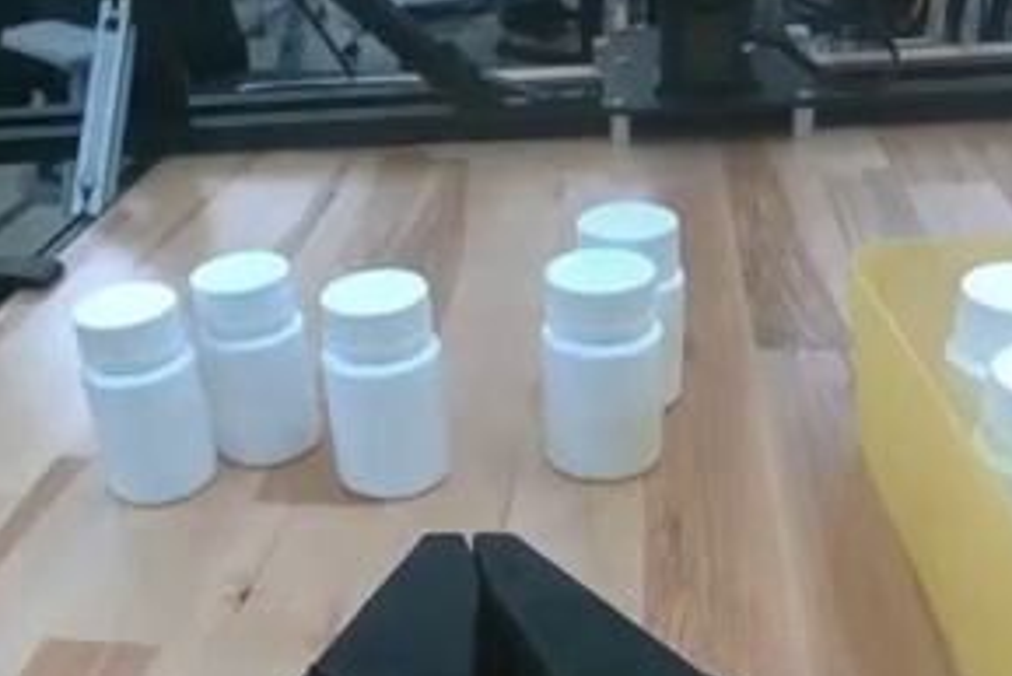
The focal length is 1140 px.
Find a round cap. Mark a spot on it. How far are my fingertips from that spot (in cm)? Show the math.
Where the fingertips would meet: pixel (478, 575), depth ≈ 10.9 cm
Round cap: pixel (376, 299), depth ≈ 36.7 cm
Forward = object depth − fingertip depth = 36.7 − 10.9 = 25.8 cm
Right of the fingertips ≈ -0.8 cm
Down from the fingertips ≈ -4.5 cm
Straight-line distance = √(forward² + right² + down²) = √(25.8² + (-0.8)² + (-4.5)²) = 26.2 cm
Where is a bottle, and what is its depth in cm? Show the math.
Pixel: (141, 376)
Edge pixels: (119, 284), (170, 502)
Apparent size = √((170 − 119)² + (502 − 284)²) = 224 px
True size ≈ 7.8 cm
Depth = focal length × true size ÷ apparent size = 1140 × 7.8 ÷ 224 = 39.7 cm
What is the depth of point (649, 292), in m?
0.358
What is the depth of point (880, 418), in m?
0.354
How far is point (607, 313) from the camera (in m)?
0.357
